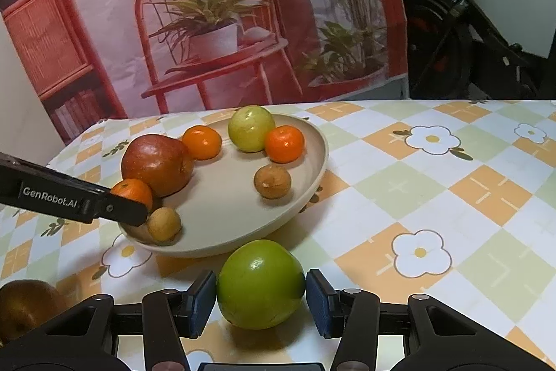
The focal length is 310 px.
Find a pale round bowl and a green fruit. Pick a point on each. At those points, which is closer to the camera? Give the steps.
Pale round bowl: at (223, 212), depth ≈ 25.8 cm
Green fruit: at (260, 281), depth ≈ 13.6 cm
Compare the depths: 13.6 < 25.8
Closer to the camera: green fruit
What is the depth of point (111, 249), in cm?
26.5
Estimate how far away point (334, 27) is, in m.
0.892
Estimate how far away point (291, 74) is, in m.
0.937
